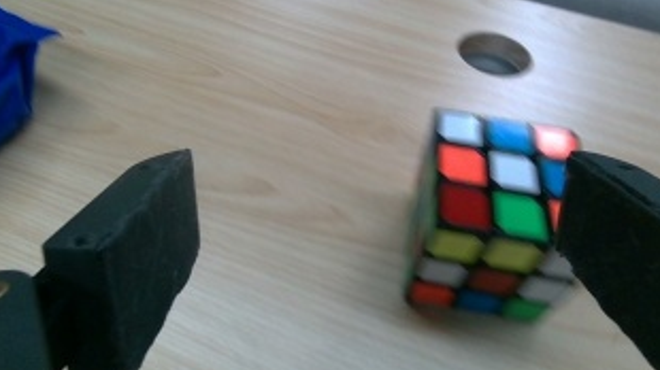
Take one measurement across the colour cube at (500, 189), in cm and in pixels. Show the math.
True size ≈ 7.6 cm
Edge pixels: (483, 313), (511, 121)
Size in the image = sqrt((511 - 483)^2 + (313 - 121)^2) = 194 px
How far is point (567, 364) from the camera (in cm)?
17.5
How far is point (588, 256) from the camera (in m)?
0.084
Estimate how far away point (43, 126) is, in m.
0.237
